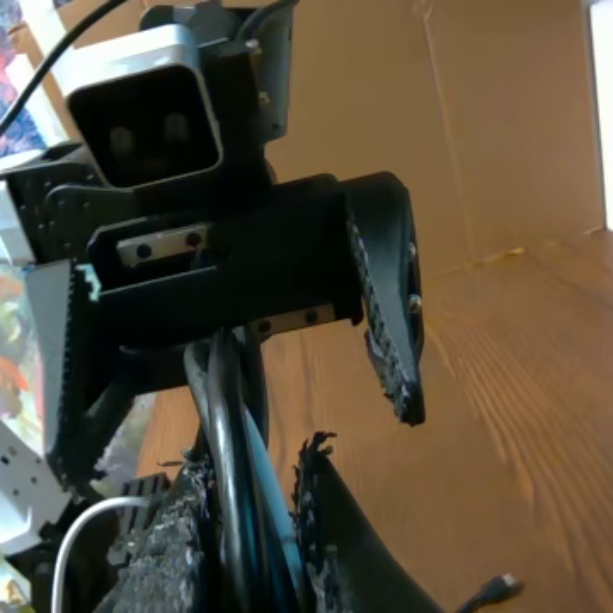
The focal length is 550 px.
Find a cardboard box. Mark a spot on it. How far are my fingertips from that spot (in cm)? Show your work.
Where the fingertips would meet: at (238, 506), depth: about 9.5 cm
Cardboard box: at (443, 84), depth: about 83.4 cm
Ahead = object depth - fingertip depth = 83.4 - 9.5 = 73.9 cm
Right of the fingertips: about 30.9 cm
Down from the fingertips: about -36.7 cm
Straight-line distance = sqrt(ahead^2 + right^2 + down^2) = sqrt(73.9^2 + 30.9^2 + (-36.7)^2) = 88.1 cm
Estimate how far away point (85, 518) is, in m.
0.477
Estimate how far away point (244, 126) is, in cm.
18.4
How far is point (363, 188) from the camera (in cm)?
18.7
